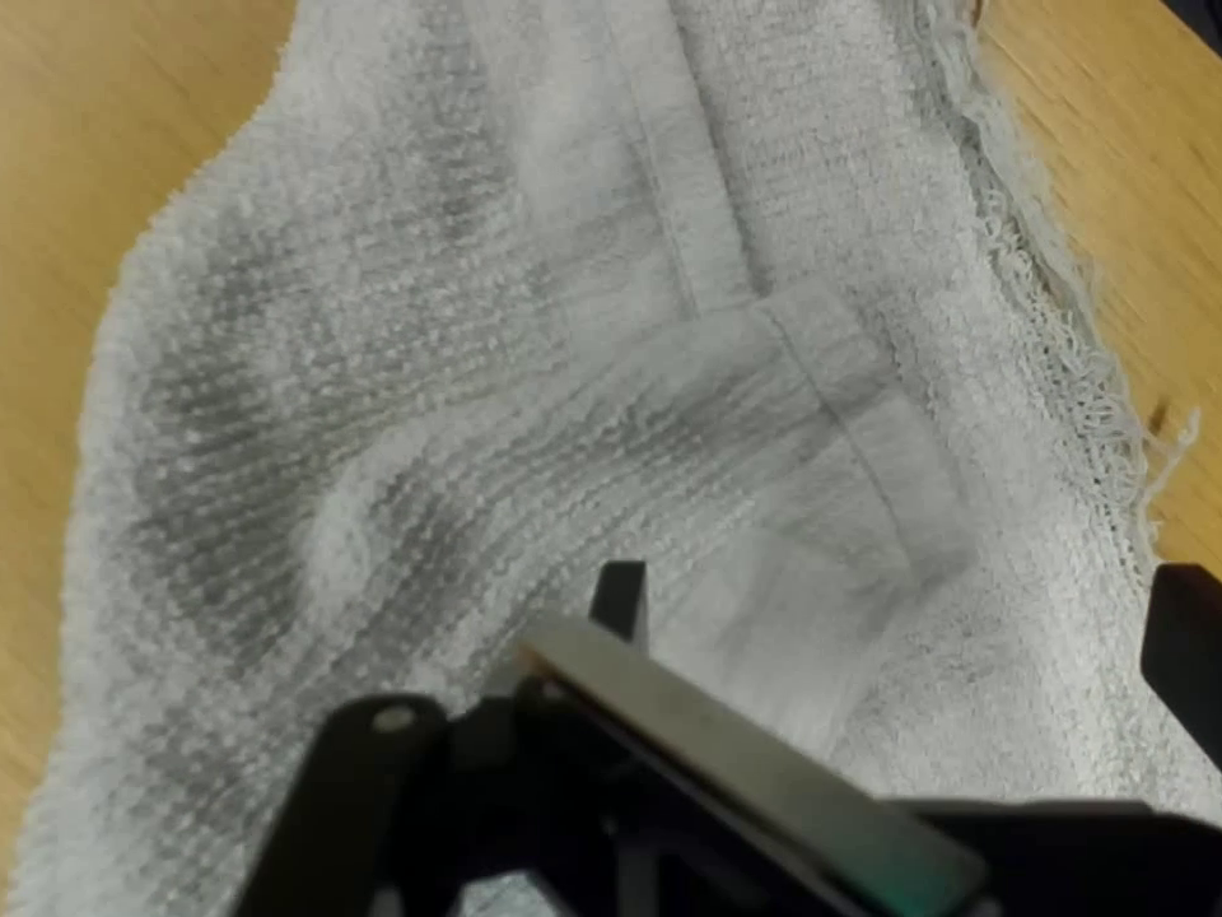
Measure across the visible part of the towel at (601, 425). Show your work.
Actual span: about 20.5 cm
Endpoints: (78, 473), (1119, 378)
Span in pixels = sqrt((1119 - 78)^2 + (473 - 378)^2) = 1045 px
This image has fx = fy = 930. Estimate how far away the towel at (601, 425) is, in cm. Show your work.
Distance from the camera = focal length * actual span / span in pixels = 930 * 20.5 / 1045 = 18.2 cm
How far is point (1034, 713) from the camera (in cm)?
20.6
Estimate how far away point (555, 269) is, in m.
0.20
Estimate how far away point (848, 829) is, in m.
0.08
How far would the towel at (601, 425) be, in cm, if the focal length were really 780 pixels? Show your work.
Distance from the camera = focal length * actual span / span in pixels = 780 * 20.5 / 1045 = 15.3 cm
